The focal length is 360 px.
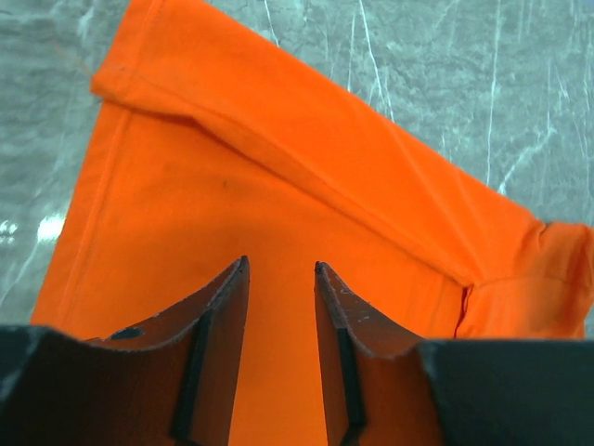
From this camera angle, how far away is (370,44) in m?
0.336

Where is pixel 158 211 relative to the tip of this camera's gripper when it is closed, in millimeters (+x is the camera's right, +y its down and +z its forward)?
(-85, -27, 90)

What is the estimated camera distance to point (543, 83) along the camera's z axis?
47.0 centimetres

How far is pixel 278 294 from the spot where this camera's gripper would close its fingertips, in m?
0.134

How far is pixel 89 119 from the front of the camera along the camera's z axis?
226 mm

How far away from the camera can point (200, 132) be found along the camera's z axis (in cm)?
25.1

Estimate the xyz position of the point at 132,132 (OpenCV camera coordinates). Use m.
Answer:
(-0.106, -0.060, 0.233)

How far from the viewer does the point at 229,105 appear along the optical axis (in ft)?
0.828

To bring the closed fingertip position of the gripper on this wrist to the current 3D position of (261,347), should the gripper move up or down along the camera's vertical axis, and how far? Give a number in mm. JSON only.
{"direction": "down", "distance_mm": 73}

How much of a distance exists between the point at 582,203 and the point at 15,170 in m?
0.637

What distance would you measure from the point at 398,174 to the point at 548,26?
0.360 meters

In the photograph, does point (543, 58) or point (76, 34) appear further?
point (543, 58)

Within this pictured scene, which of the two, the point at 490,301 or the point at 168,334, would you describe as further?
the point at 490,301

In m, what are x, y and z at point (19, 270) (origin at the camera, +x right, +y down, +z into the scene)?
(-0.159, 0.026, 0.206)

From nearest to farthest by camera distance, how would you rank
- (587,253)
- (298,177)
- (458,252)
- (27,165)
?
(27,165) → (298,177) → (458,252) → (587,253)

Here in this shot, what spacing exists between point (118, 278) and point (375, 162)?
0.732ft

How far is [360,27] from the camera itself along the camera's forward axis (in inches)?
13.03

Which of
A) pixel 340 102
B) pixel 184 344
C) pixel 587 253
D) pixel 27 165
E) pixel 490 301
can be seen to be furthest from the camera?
pixel 587 253

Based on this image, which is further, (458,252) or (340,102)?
(458,252)

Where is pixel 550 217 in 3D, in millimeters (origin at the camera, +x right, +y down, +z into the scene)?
(329, -10, 464)

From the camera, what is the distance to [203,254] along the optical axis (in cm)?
25.3

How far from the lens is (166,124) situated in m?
0.242

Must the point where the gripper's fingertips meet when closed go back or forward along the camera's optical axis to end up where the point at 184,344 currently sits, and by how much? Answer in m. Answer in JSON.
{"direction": "back", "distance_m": 0.080}

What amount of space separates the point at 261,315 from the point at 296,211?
8.4cm

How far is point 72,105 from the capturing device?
0.222m

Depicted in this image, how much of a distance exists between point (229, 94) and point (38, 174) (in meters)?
0.130

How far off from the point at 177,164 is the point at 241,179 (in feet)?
0.150
